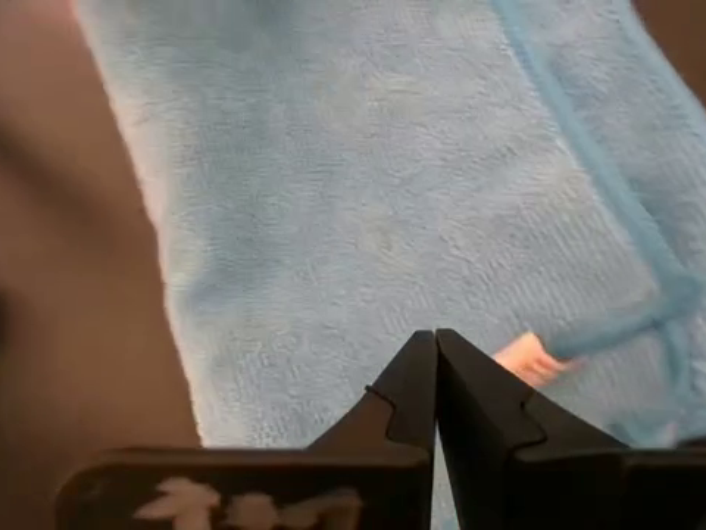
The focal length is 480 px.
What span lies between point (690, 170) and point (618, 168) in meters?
0.017

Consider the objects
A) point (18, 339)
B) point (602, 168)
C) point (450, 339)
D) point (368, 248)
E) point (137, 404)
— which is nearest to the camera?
point (450, 339)

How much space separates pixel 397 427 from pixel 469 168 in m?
0.101

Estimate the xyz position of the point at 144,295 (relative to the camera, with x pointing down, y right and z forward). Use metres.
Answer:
(0.013, -0.087, 0.206)

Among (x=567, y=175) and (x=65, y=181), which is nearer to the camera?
(x=567, y=175)

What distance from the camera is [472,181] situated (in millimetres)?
143

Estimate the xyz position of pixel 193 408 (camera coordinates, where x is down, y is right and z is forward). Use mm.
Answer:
(53, -59, 180)

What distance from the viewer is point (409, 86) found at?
0.160 metres

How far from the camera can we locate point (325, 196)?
167 mm

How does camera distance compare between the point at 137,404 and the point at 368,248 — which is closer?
the point at 368,248

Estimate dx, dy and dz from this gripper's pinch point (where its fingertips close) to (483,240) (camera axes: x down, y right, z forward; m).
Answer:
(-0.026, 0.020, 0.029)

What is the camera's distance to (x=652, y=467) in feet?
0.109

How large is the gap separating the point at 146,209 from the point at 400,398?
0.602ft

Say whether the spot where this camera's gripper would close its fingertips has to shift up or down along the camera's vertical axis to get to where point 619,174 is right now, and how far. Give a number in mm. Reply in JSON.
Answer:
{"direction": "up", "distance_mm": 43}

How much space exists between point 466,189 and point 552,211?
0.026 meters

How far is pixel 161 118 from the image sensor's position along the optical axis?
0.208m

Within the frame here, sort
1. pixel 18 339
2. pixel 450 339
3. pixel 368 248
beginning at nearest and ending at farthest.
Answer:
pixel 450 339 < pixel 368 248 < pixel 18 339

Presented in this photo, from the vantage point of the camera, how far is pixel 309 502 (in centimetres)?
3.6

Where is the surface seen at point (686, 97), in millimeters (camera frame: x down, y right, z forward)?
(-45, 89, 121)

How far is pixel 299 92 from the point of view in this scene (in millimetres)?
183

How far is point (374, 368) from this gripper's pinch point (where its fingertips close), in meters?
0.041

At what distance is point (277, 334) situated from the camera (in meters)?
0.163

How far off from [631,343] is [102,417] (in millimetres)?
200

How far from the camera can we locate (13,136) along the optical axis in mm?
294

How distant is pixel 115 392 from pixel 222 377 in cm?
6.3

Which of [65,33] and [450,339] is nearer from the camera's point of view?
[450,339]

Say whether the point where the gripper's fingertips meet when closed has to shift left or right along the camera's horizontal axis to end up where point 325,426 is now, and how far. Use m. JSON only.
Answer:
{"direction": "left", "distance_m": 0.026}
